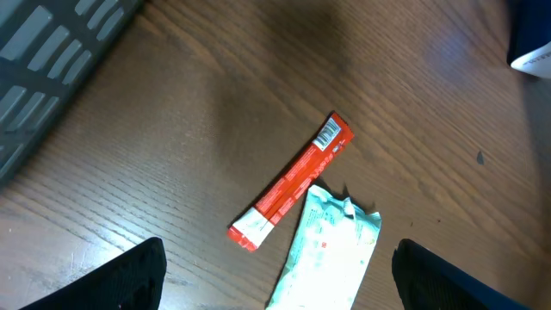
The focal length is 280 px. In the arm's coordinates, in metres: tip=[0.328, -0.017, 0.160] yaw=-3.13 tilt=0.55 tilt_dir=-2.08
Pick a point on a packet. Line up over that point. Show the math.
Packet: at (337, 232)
Where the gripper would land: (222, 193)
Gap right in the image ≈ 0.102 m
Gap up in the image ≈ -0.034 m
Image right, in the arm's axes = (cos(yaw), sin(yaw)) = (cos(-3.13), sin(-3.13)) = (-1.000, -0.012)
Image up, in the arm's axes = (-sin(yaw), cos(yaw)) = (0.012, -1.000)
Move = gap right * image right + gap up * image up = 0.102 * (-1.000, -0.012) + (-0.034) * (0.012, -1.000) = (-0.102, 0.033) m
New position = tip + move = (0.328, -0.017) + (-0.102, 0.033) = (0.226, 0.016) m
Distance to move = sqrt((-0.102)^2 + 0.033^2) = 0.107 m
Lined up before moving (within 0.02 m)? 0.107 >= 0.02, so no
